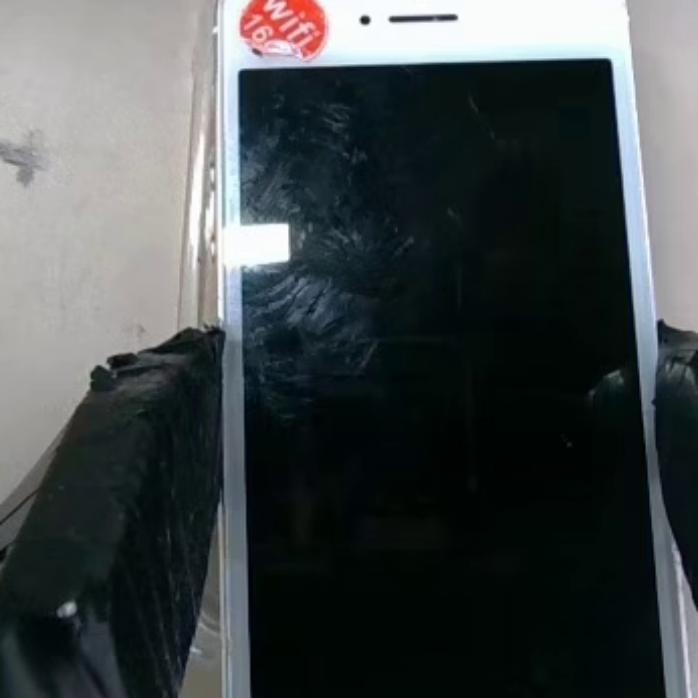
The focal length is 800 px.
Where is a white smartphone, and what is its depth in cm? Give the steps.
Position in the image: (452, 582)
Edges: (225, 377), (654, 365)
Span in pixels = √((654 − 225)² + (377 − 365)²) = 429 px
Real span ≈ 5.2 cm
Distance = focal length × real span / span in pixels = 800 × 5.2 / 429 = 9.7 cm
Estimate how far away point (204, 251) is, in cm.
11.3
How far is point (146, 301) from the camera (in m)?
0.111
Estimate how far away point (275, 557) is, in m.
0.093
